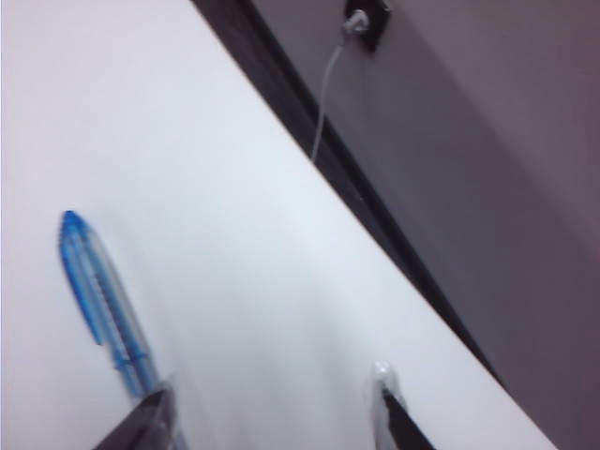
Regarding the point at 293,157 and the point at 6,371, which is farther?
the point at 293,157

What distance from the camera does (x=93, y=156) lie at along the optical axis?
0.666 ft

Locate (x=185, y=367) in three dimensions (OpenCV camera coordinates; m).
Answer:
(-0.049, 0.059, 0.176)

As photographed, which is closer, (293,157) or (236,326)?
(236,326)

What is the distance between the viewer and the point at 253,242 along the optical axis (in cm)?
19.9

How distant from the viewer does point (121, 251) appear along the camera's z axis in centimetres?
18.9

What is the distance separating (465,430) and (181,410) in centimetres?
11.8

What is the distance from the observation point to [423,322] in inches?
7.70

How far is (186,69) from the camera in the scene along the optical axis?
0.746 feet

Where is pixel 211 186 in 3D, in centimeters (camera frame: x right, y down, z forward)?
(-4.5, -1.8, 20.6)

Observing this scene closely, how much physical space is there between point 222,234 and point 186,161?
0.042 metres

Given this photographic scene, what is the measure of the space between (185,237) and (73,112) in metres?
0.086

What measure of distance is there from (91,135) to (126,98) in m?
0.026

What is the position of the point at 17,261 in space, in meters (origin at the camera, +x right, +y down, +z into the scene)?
(-0.122, 0.016, 0.182)

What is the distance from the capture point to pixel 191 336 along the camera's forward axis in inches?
7.11

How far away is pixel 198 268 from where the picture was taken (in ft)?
0.627

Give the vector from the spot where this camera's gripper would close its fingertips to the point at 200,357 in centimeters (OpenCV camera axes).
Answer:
(-3.5, 1.9, 8.2)

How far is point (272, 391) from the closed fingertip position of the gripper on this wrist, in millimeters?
88

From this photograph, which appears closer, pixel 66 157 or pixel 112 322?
pixel 112 322

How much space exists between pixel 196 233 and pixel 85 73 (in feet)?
0.341

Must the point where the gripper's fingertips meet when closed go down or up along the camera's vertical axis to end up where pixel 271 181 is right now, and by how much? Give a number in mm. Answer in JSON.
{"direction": "up", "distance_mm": 58}

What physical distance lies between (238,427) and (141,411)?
0.296 ft

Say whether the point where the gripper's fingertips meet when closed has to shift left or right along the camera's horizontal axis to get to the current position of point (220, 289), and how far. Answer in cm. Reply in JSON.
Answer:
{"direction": "left", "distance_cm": 2.9}

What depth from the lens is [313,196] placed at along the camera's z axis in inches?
8.31

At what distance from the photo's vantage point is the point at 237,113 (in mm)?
222
